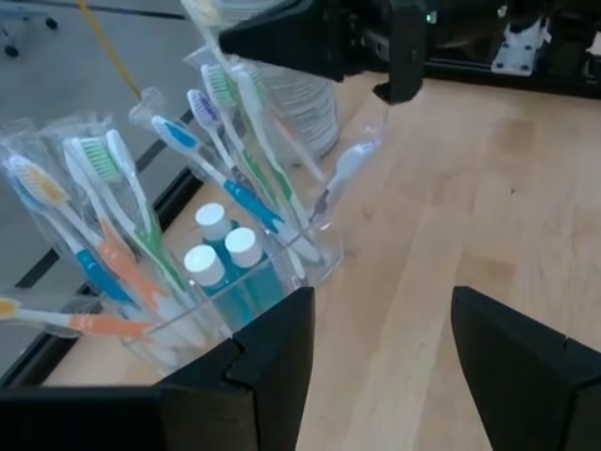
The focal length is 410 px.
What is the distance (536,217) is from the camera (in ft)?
1.216

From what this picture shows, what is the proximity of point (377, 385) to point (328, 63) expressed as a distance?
0.767 ft

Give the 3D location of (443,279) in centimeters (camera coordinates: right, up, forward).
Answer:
(12.7, -4.8, 34.8)

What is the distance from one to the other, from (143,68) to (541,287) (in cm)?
268.7

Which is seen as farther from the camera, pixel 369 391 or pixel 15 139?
pixel 369 391

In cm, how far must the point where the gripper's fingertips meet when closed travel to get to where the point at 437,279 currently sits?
26.3

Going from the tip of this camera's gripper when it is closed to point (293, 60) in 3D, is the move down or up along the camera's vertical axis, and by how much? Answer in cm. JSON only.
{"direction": "up", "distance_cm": 12.7}

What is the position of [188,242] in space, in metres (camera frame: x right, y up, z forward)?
(-0.113, -0.018, 0.431)

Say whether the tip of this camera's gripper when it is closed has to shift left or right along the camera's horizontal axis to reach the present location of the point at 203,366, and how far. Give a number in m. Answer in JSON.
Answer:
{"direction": "left", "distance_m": 0.037}

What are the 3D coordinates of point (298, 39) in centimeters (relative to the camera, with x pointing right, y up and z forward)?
(0.0, 11.7, 25.6)

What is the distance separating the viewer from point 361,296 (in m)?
0.353

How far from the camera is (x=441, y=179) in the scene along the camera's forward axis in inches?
16.70

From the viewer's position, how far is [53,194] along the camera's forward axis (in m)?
0.249

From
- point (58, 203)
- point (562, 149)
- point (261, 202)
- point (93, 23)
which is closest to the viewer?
point (58, 203)

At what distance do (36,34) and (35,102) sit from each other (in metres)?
0.929

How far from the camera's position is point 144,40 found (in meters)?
2.804

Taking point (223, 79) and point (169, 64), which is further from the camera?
point (169, 64)

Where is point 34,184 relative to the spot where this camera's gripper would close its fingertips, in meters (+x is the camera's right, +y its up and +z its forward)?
(-0.168, 0.043, 0.133)

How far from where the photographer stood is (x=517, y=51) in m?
0.510

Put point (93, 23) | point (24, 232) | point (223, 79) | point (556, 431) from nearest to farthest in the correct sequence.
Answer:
point (556, 431) → point (223, 79) → point (24, 232) → point (93, 23)

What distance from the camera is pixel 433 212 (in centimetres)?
39.8

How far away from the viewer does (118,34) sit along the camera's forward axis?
2.919 m

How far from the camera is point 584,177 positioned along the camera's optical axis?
391 millimetres

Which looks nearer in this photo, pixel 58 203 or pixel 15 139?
pixel 15 139

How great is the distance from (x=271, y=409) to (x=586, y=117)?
1.758 feet

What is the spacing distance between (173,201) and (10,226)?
1.694 metres

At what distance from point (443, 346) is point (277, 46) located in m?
0.250
